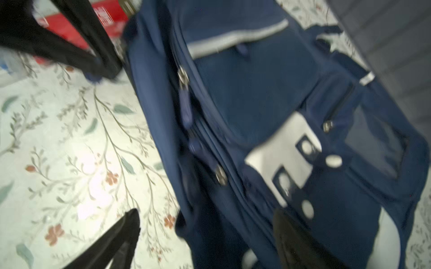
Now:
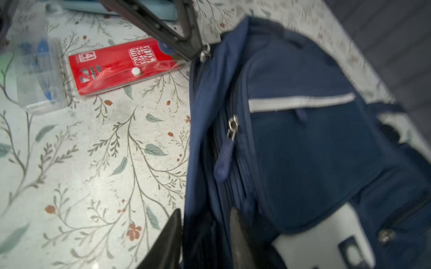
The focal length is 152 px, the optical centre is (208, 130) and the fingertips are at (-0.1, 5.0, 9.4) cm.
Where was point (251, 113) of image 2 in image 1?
[194, 60]
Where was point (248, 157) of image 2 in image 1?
[203, 99]
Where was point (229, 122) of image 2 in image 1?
[179, 73]
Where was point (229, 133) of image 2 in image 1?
[182, 84]
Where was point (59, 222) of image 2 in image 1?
[41, 177]
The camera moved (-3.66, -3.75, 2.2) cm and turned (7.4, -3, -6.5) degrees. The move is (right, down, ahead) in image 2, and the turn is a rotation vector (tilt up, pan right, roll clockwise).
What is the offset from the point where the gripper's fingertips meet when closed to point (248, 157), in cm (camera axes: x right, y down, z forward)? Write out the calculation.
Same point in image 1: (203, 99)
Lens distortion: small, but non-square pixels can throw off triangulation
Estimated depth ≈ 13.9 cm
Right of the camera ≈ 3.7 cm
Down from the camera ≈ 2.2 cm
Offset = (right, down, depth) - fingertips = (3.7, 2.2, 13.9) - (-0.1, 5.0, 9.4) = (3.8, -2.8, 4.5) cm
Between the fingers? no
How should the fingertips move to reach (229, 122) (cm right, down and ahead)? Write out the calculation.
Same point in image 1: (179, 73)
Lens distortion: small, but non-square pixels can throw off triangulation
Estimated depth ≈ 14.9 cm
Right of the camera = (x - centre x) × depth / focal length = (229 - 208) × 14.9 / 152 = 2.1 cm
Down from the camera = (y - centre y) × depth / focal length = (122 - 130) × 14.9 / 152 = -0.8 cm
Offset = (right, down, depth) - fingertips = (2.1, -0.8, 14.9) - (-0.1, 5.0, 9.4) = (2.2, -5.8, 5.5) cm
Between the fingers? no
